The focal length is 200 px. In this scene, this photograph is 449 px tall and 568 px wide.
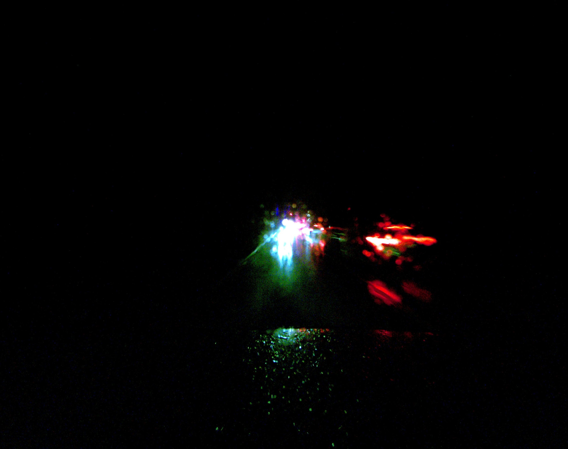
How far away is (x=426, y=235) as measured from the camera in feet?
18.9

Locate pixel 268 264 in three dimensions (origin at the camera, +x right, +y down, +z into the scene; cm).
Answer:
(-70, 157, 840)

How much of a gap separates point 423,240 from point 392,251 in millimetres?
931

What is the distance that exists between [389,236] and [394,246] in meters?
0.37

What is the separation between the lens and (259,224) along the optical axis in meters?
38.1

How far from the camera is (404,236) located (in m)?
6.01

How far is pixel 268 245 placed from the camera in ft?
52.8

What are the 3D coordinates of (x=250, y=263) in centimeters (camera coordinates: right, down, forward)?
(-155, 161, 885)

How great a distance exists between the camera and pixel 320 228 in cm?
2264

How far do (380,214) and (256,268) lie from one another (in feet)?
177

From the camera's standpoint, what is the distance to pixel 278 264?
7.94 m

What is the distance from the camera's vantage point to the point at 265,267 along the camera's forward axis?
7.86 metres

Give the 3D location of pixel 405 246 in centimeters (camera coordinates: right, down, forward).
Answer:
(349, 58, 576)

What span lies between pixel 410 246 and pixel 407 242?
0.83 feet

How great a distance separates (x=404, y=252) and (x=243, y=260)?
6.29 meters

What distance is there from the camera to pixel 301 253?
1076 centimetres

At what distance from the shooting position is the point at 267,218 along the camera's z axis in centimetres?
5582
